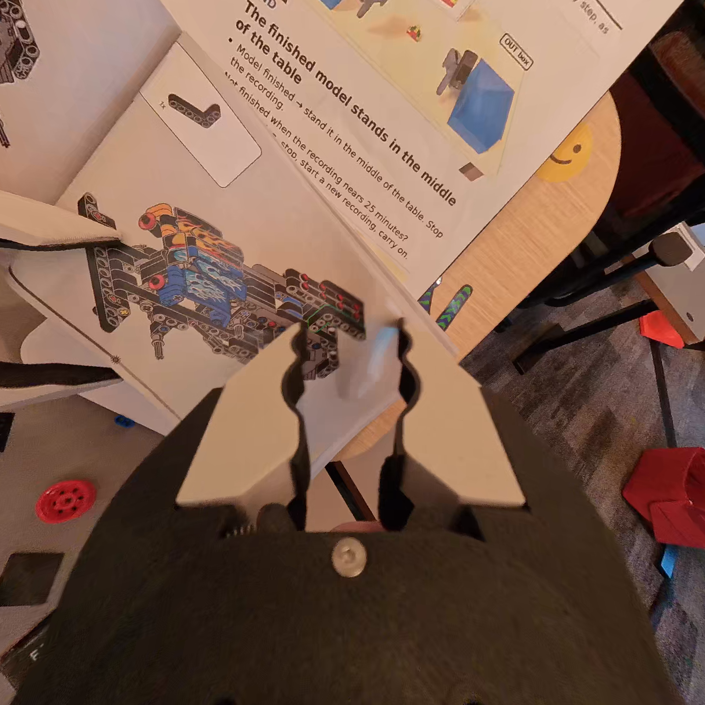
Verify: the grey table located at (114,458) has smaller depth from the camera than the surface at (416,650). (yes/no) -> no
